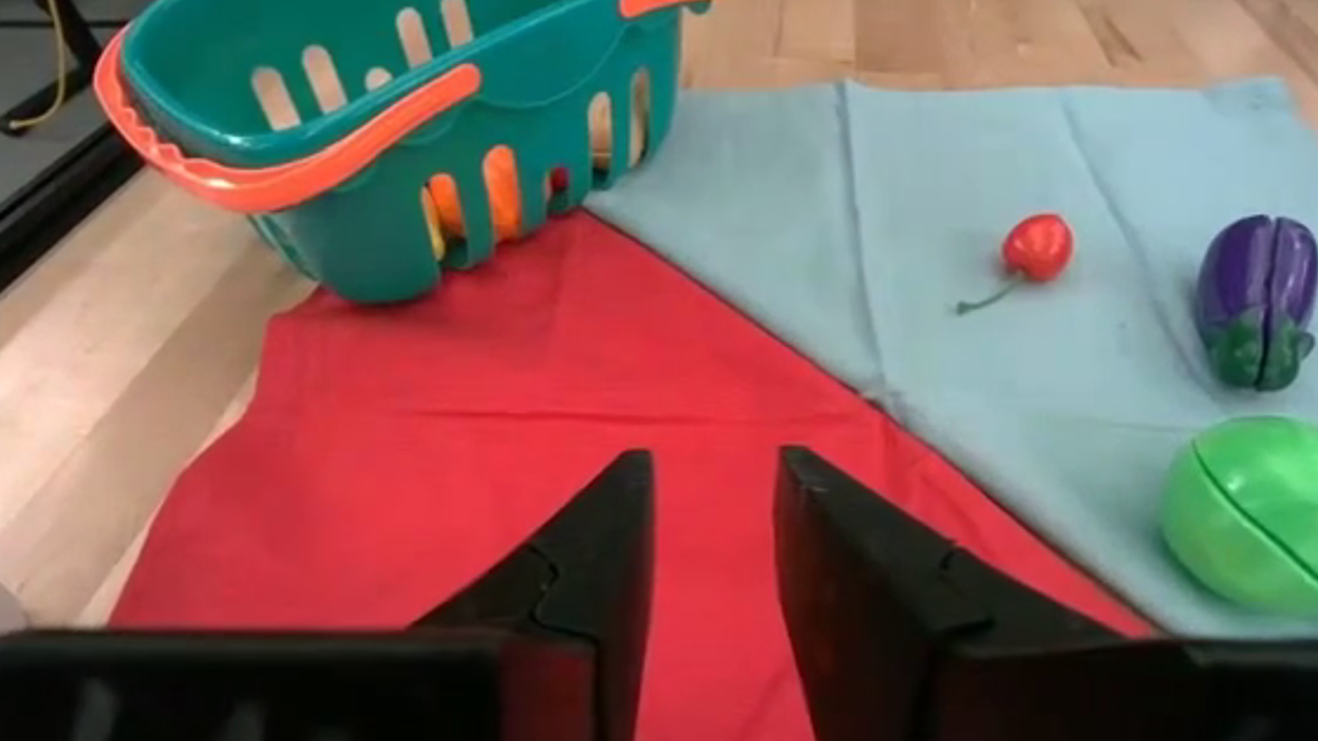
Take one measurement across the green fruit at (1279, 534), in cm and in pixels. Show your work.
Actual size ≈ 4.8 cm
Edges: (1279, 418), (1279, 612)
Size in pixels = 612 - 418 = 194 px
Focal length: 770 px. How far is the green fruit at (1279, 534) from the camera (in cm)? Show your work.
Distance from the camera = focal length × actual size / size in pixels = 770 × 4.8 / 194 = 19.1 cm
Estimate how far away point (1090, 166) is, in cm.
35.0
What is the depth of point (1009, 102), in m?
0.39
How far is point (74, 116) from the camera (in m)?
2.27
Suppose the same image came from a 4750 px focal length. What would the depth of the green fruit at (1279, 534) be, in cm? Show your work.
Distance from the camera = focal length × actual size / size in pixels = 4750 × 4.8 / 194 = 117.5 cm
